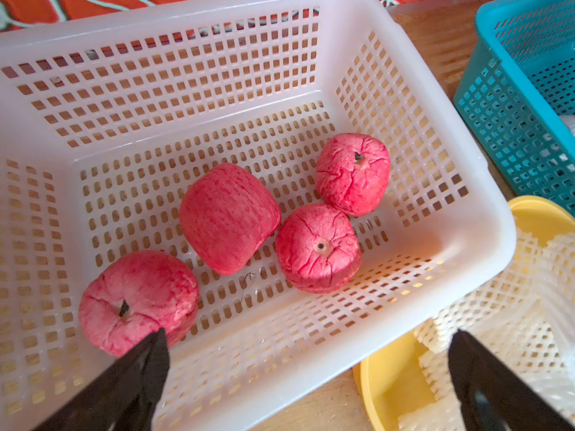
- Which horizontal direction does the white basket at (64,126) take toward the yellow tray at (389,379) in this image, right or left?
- right
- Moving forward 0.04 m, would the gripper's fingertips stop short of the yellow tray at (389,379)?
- yes
